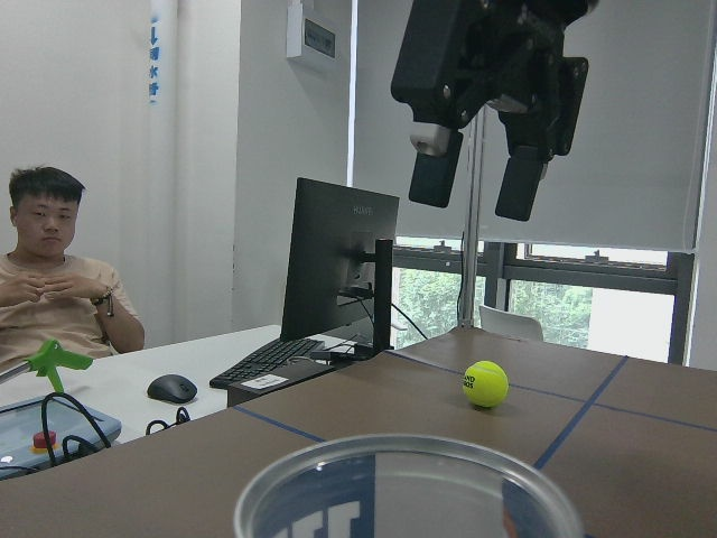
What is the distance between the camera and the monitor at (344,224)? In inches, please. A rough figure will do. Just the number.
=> 45
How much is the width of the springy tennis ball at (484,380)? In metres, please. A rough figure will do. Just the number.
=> 0.07
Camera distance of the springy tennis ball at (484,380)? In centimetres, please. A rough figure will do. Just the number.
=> 77
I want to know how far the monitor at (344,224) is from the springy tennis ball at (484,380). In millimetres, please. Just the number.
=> 499
